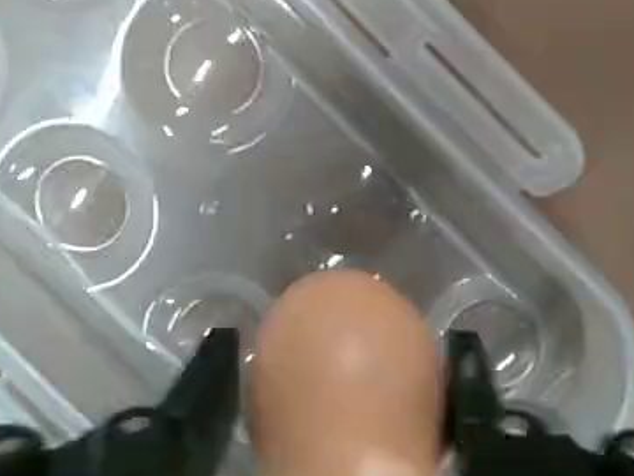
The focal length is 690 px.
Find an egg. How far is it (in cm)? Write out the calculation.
Location: (346, 381)
Endpoints: (249, 411), (441, 411)
Span in pixels = 441 − 249 = 192 px
Real span ≈ 3.8 cm
Depth = focal length × real span / span in pixels = 690 × 3.8 / 192 = 13.7 cm
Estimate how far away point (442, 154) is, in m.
0.158
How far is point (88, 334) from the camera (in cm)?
16.9
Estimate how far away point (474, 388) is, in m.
0.121
